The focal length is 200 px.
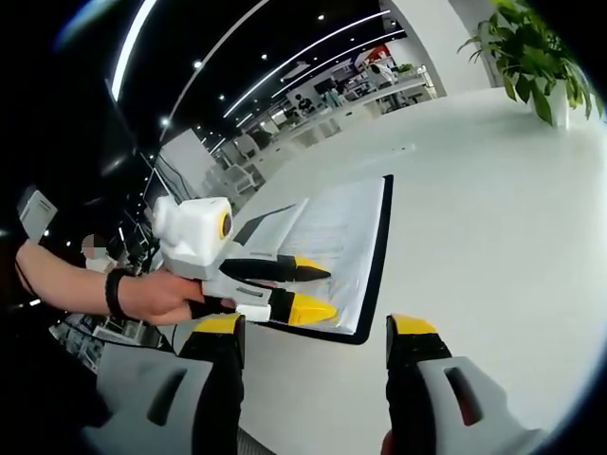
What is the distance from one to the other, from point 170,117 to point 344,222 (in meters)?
4.49

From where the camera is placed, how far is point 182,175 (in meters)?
3.69

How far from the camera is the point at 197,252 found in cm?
15.5

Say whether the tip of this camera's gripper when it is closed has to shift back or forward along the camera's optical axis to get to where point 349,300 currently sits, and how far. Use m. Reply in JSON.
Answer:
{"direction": "forward", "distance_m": 0.078}

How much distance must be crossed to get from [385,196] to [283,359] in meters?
0.29

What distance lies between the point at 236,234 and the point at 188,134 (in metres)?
5.01

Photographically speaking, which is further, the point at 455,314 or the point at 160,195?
the point at 160,195

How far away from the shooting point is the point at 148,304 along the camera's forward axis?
154 millimetres

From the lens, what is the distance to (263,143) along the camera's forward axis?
4.53m

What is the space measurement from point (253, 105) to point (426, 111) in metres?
5.25

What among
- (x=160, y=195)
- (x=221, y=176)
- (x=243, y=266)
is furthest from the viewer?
(x=221, y=176)

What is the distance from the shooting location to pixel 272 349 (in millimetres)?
216

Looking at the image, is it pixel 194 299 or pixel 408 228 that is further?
pixel 408 228

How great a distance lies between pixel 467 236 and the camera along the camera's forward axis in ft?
0.58

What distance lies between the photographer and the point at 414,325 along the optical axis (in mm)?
83

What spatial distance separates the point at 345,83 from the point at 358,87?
0.35 meters

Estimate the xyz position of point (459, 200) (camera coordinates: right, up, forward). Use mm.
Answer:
(205, 43, 220)

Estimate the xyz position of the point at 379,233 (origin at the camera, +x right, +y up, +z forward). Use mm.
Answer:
(95, -3, 267)

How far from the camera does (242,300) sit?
17.1cm

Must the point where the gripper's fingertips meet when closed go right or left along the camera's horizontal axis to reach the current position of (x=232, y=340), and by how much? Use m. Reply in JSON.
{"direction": "left", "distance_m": 0.039}

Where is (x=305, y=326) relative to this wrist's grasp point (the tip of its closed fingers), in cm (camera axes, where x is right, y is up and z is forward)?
(-1.0, -4.6, 8.4)

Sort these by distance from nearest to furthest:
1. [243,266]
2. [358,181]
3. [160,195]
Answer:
[243,266], [358,181], [160,195]

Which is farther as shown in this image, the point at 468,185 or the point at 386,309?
the point at 468,185

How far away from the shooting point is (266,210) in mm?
629

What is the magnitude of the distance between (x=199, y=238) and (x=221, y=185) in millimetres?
4013

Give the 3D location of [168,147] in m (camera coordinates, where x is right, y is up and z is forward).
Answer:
(-3.349, 1.983, 3.510)

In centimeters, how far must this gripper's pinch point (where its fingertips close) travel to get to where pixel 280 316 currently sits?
6.0
